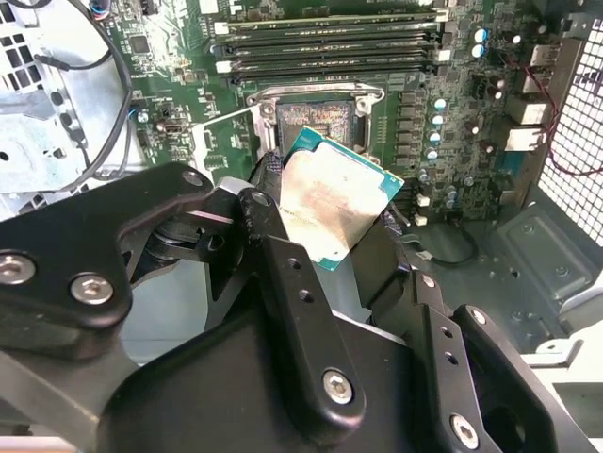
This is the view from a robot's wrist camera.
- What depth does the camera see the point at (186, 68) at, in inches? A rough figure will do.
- About 11 in.
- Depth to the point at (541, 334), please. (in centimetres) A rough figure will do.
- 22 cm, roughly.
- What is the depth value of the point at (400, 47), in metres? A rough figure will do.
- About 0.26 m from the camera.
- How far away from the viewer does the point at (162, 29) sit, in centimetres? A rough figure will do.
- Estimated at 25 cm.
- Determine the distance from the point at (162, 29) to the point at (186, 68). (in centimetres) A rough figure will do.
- Approximately 3 cm.
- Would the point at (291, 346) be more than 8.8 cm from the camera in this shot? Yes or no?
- No.
